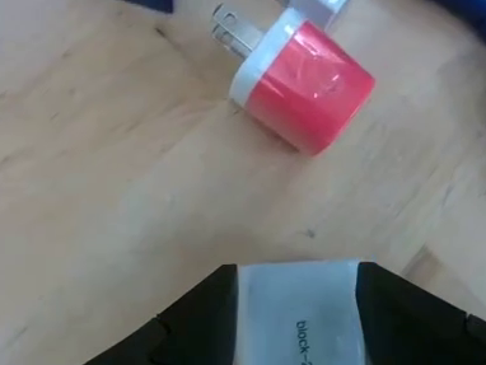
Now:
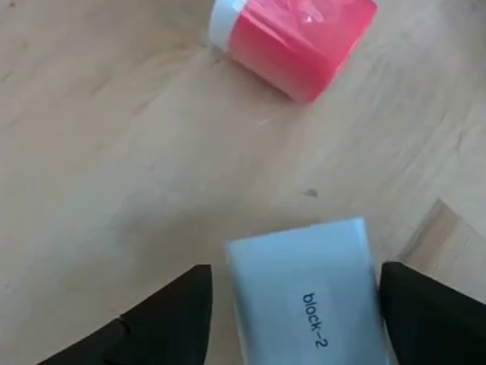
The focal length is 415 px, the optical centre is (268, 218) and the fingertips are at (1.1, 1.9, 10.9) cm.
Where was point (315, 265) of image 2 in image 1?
[310, 296]
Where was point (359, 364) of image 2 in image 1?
out of view
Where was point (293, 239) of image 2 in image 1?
[294, 271]
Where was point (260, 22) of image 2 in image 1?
[275, 87]
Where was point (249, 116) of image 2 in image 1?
[260, 162]
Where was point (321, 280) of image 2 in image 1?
[313, 310]
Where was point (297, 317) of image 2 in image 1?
[289, 340]
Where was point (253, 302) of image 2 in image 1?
[254, 323]
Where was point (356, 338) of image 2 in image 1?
[337, 364]
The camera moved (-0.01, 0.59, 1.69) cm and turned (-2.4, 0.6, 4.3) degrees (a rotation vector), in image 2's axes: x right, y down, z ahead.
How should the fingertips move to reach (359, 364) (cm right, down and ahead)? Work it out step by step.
Match in image 1: out of view, so can't triangulate
Depth ≈ 10.2 cm
Right of the camera = (x − centre x) × depth ÷ focal length = (359 − 268) × 10.2 ÷ 415 = 2.2 cm
Down from the camera = (y − centre y) × depth ÷ focal length = (364 − 218) × 10.2 ÷ 415 = 3.6 cm
From the fingertips = (right, down, depth) − fingertips = (2.2, 3.6, 10.2) − (1.1, 1.9, 10.9) = (1.1, 1.7, -0.7) cm
Would closing now pinch that exact spot? maybe
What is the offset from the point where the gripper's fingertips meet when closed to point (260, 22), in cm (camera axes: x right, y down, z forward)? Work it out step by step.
Match in image 1: (275, 87)
Lens distortion: small
With the camera's turn undone = (275, 87) rotated by (2.4, -0.6, -4.3) degrees = (260, 68)
Disparity in y = 68 − 22 = 46 px
Pixels from centre = 68 − 218 = -150 px
Depth = (focal length × move down − pixels from centre × move ahead) ÷ disparity = (415 × 0.59 − (-150) × 1.69) ÷ 46 = (244.85 − (-253.5)) ÷ 46 = 498.35 ÷ 46 = 10.8 cm
Right of the camera = (x − centre x) × depth ÷ focal length = (260 − 268) × 10.8 ÷ 415 = -0.2 cm
Down from the camera = (y − centre y) × depth ÷ focal length = (22 − 218) × 10.8 ÷ 415 = -5.1 cm
From the fingertips = (right, down, depth) − fingertips = (-0.2, -5.1, 10.8) − (1.1, 1.9, 10.9) = (-1.3, -7.0, -0.1) cm
Would closing now pinch that exact spot? no
